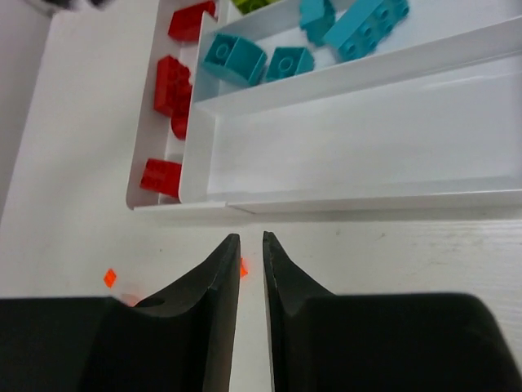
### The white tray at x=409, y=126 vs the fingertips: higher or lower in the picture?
Higher

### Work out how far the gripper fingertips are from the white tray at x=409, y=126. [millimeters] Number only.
154

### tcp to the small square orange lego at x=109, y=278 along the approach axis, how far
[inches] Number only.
3.6

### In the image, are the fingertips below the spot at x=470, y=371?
No

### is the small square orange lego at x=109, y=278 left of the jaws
Yes

